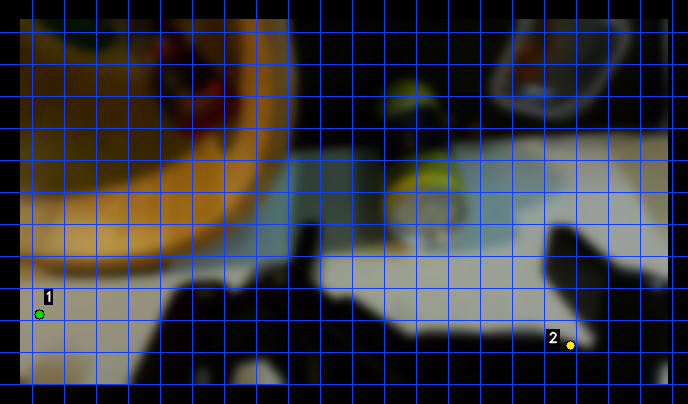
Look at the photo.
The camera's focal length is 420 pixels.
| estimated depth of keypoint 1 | 30 cm |
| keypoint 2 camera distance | 9 cm |
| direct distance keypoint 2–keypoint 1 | 34 cm |
